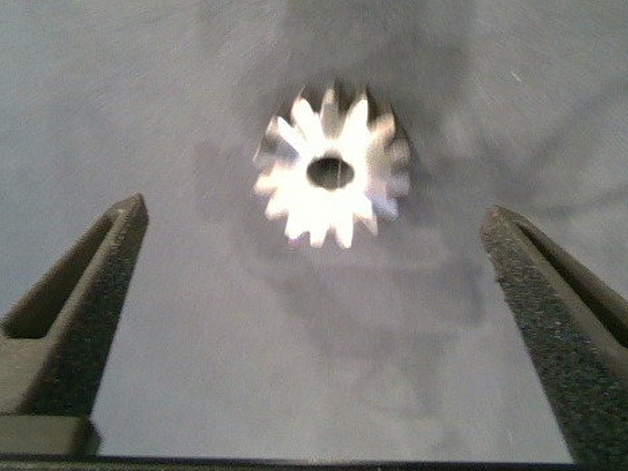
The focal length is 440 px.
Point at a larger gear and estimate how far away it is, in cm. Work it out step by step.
Pixel: (334, 154)
Endpoints: (297, 96), (356, 221)
Size in the image = sqrt((356 - 297)^2 + (221 - 96)^2) = 138 px
True size: about 4.6 cm
Depth = focal length * true size / size in the image = 440 * 4.6 / 138 = 14.7 cm
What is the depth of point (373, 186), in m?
0.143
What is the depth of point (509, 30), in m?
0.143
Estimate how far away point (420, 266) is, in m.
0.193
